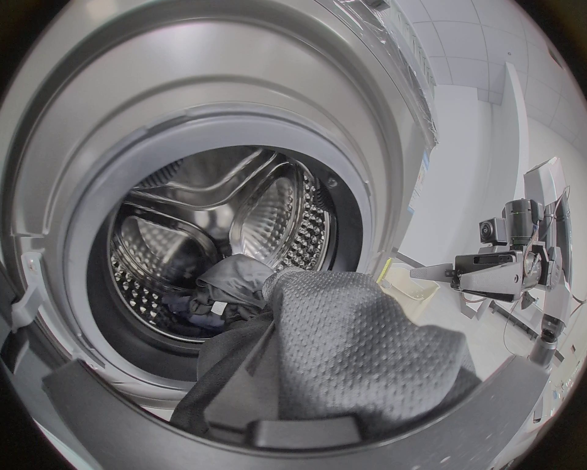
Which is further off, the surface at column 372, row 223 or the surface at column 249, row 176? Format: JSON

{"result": "surface at column 249, row 176"}

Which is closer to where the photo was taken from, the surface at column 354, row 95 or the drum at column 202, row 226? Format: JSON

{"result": "surface at column 354, row 95"}

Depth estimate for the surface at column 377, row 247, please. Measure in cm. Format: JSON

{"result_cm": 23}

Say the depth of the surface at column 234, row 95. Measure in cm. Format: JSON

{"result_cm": 6}

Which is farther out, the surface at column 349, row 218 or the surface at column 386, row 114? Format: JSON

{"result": "surface at column 349, row 218"}

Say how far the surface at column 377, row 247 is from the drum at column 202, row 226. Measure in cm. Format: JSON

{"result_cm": 36}

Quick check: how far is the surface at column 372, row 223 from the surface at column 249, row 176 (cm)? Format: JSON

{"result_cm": 30}

